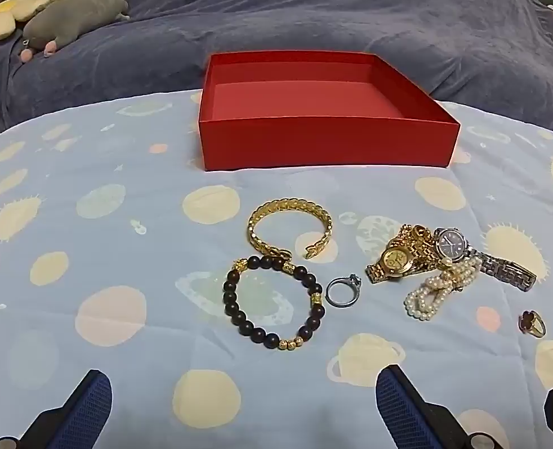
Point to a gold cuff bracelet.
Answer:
[289, 233]

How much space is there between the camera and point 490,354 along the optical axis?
0.569 ft

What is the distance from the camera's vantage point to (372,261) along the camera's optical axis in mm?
229

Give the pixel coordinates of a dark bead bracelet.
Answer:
(272, 303)

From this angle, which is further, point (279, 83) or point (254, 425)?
point (279, 83)

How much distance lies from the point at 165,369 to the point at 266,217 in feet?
0.438

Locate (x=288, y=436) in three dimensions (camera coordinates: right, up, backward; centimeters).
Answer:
(0.7, -9.9, -14.3)

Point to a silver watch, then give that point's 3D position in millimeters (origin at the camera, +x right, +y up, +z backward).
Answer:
(489, 261), at (159, -22, -225)

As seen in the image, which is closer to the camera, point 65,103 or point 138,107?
point 138,107

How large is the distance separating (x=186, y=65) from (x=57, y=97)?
41.8cm

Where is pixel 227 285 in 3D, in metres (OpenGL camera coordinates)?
(-0.029, -0.037, -0.207)

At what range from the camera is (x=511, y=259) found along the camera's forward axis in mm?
233

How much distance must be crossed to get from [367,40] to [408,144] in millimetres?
678

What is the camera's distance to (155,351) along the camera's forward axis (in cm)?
17.5

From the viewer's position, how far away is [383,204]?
10.75 inches

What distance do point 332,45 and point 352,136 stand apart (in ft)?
2.195

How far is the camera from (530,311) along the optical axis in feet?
0.627

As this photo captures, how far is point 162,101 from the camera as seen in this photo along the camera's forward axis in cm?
44.3

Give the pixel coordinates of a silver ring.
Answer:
(342,290)

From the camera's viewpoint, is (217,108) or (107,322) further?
(217,108)

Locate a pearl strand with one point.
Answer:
(441, 292)

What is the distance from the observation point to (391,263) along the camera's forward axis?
21.6 cm

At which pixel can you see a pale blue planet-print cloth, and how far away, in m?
(47,216), 0.267 m
